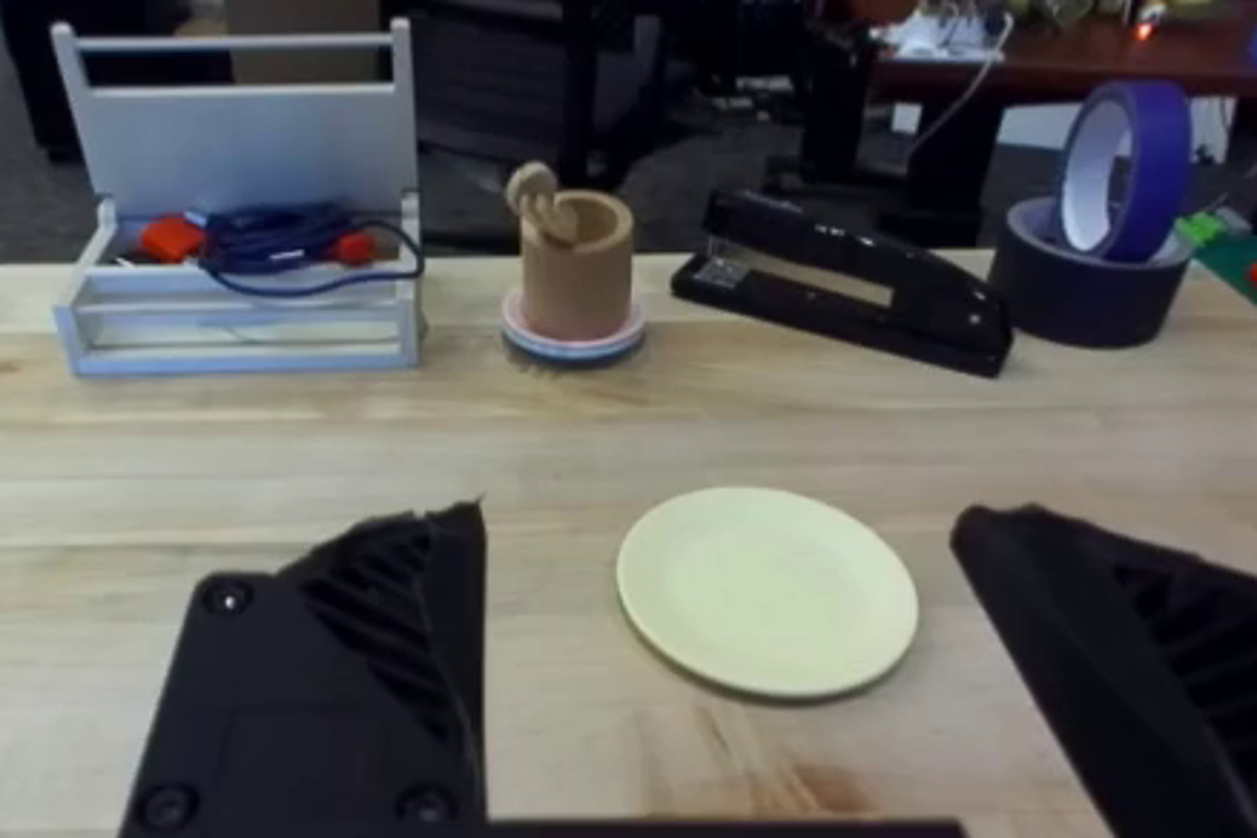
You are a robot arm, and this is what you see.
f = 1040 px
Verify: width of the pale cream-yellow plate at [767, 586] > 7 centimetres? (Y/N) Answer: Y
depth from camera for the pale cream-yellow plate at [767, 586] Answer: 41.7 centimetres
